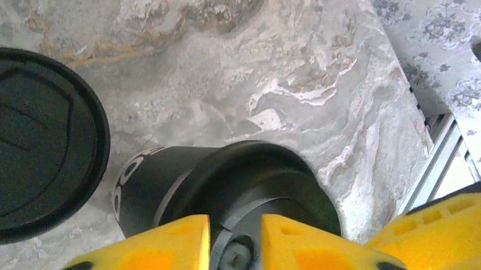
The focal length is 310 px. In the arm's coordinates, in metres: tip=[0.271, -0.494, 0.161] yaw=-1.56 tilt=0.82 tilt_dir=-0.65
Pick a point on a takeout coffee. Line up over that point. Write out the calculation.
Takeout coffee: at (250, 178)
Where the gripper would land: (216, 226)
Offset right in the image ~ 0.015 m
Offset up in the image ~ 0.015 m
Image right, in the arm's axes = (cos(yaw), sin(yaw)) = (cos(-1.56), sin(-1.56)) = (0.011, -1.000)
Image up, in the arm's axes = (-sin(yaw), cos(yaw)) = (1.000, 0.011)
Move = offset right * image right + offset up * image up = 0.015 * (0.011, -1.000) + 0.015 * (1.000, 0.011) = (0.015, -0.015) m
Target = tip + move = (0.271, -0.494) + (0.015, -0.015) = (0.286, -0.509) m
Length of the move = sqrt(0.015**2 + (-0.015)**2) = 0.021 m
Lined up before the move (within 0.02 m)? 0.021 >= 0.02, so no
